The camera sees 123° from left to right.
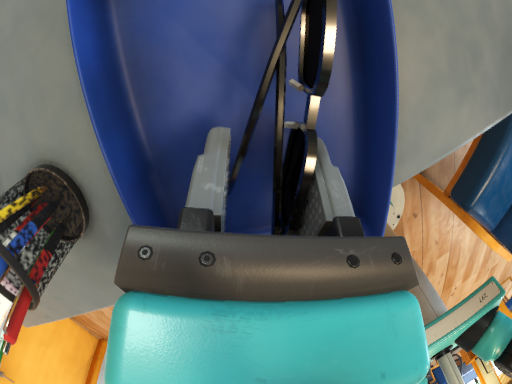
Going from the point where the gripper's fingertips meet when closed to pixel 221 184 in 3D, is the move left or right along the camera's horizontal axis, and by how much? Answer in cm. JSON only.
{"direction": "left", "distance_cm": 1.7}

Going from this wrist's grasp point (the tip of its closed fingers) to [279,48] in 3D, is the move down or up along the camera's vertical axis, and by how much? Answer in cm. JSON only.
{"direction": "up", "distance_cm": 3.8}

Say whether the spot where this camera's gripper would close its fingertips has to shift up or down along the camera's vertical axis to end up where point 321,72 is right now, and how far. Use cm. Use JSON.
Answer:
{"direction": "up", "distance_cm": 2.5}

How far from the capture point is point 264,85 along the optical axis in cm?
8.9

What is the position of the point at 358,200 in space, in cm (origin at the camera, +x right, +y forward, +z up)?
(8.4, 18.2, -0.7)

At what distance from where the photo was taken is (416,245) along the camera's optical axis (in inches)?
54.65

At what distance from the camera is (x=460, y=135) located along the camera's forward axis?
0.16 metres

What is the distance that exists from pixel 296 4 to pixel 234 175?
0.08 meters

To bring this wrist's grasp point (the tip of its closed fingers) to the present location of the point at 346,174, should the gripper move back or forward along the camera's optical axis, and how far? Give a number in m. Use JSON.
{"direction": "forward", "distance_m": 0.044}

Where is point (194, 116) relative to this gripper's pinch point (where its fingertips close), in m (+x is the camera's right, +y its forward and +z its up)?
(-0.044, 0.017, 0.031)

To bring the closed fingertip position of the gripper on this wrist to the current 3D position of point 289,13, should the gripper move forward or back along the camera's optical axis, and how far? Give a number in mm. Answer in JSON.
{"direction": "back", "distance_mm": 56}

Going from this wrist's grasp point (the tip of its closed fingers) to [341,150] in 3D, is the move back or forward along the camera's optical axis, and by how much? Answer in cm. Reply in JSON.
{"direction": "forward", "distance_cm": 3.4}

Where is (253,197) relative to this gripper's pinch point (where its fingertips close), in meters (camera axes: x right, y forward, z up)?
(-0.006, 0.049, -0.023)

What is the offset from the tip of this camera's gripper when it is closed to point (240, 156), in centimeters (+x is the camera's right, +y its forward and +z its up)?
(-1.1, -2.4, -0.2)

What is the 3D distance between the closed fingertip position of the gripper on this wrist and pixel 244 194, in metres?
0.05

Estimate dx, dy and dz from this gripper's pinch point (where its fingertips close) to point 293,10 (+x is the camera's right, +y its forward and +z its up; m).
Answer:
(0.011, -0.057, 0.052)

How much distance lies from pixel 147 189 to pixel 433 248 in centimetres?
196.8

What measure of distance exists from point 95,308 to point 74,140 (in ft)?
0.83

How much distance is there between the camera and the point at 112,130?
0.12 m

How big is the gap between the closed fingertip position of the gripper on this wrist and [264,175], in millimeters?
41
